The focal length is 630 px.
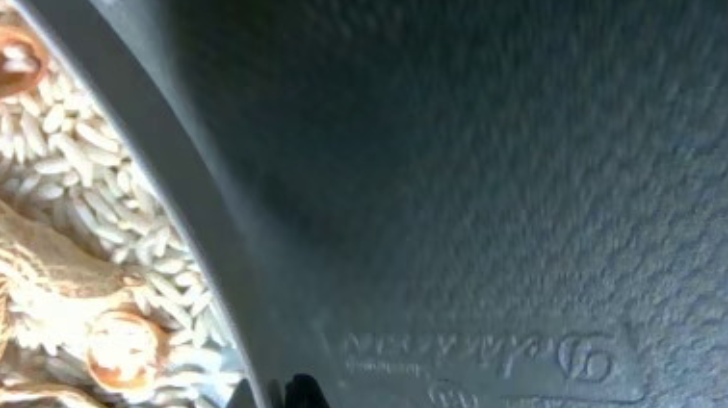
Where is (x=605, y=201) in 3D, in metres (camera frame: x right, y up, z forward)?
(0.047, 0.001, 0.130)

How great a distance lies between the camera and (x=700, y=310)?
13.5cm

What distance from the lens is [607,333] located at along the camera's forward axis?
0.481 ft

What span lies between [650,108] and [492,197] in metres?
0.04

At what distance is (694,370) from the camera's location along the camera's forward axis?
0.14m

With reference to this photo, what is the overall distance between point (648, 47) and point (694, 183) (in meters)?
0.03

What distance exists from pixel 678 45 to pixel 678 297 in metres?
0.05

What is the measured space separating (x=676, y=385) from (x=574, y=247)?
0.04 m

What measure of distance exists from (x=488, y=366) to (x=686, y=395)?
43 mm

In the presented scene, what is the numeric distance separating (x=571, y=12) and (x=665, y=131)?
0.03 metres

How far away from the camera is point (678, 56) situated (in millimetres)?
112

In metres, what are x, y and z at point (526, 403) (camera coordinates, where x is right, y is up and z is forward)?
(0.041, -0.051, 0.166)

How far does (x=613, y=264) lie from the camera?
5.39 inches

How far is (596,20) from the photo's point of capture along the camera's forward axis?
113 millimetres

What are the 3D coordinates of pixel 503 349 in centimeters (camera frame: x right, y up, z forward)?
(3.4, -3.6, 16.0)

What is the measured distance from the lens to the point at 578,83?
120 millimetres

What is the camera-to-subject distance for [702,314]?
0.444ft

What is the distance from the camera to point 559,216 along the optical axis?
13.5cm

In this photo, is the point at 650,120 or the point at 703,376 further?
the point at 703,376
